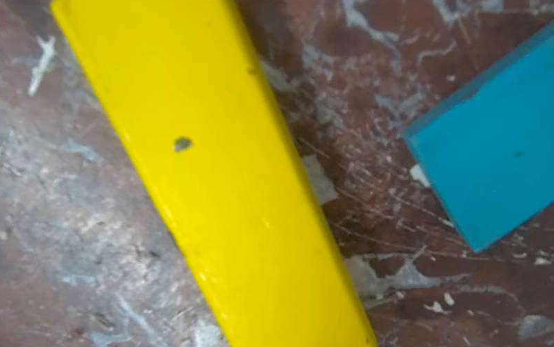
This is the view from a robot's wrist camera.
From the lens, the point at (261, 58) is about 11.0 cm away.
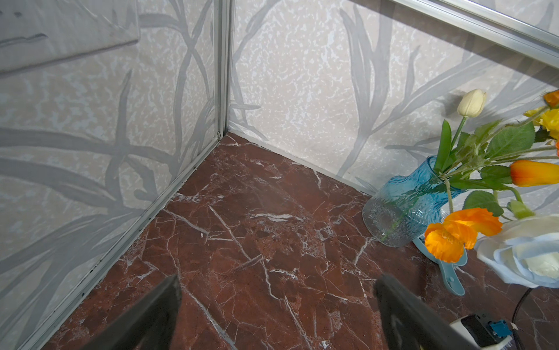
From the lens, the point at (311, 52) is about 42.5 cm away.
